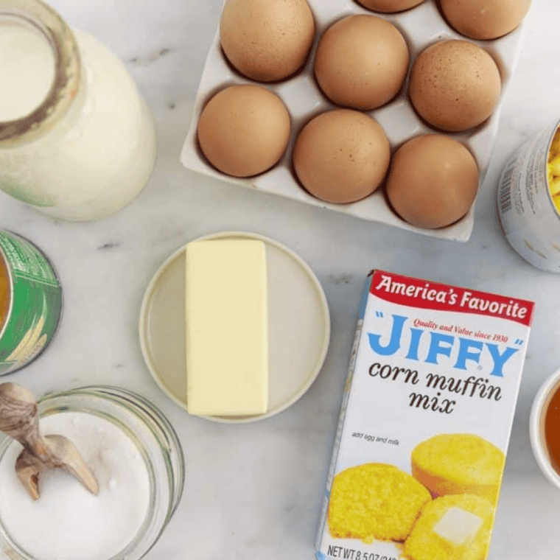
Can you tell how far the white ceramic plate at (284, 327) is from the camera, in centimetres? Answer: 51.8 cm
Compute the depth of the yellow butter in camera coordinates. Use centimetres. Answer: 49.0 cm
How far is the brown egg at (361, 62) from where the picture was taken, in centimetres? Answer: 47.3 cm
